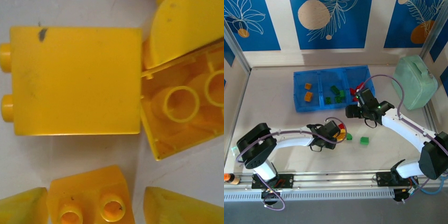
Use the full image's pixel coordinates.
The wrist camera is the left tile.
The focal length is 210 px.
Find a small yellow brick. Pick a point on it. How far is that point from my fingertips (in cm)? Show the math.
Where the fingertips would meet: at (96, 197), depth ≈ 9.4 cm
Small yellow brick: at (91, 208), depth ≈ 8.0 cm
Forward = object depth - fingertip depth = 8.0 - 9.4 = -1.4 cm
Right of the fingertips ≈ -0.2 cm
Down from the fingertips ≈ -0.1 cm
Straight-line distance = √(forward² + right² + down²) = √((-1.4)² + (-0.2)² + (-0.1)²) = 1.4 cm
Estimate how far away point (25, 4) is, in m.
0.087
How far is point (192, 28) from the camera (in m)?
0.063
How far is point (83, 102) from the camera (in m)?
0.063
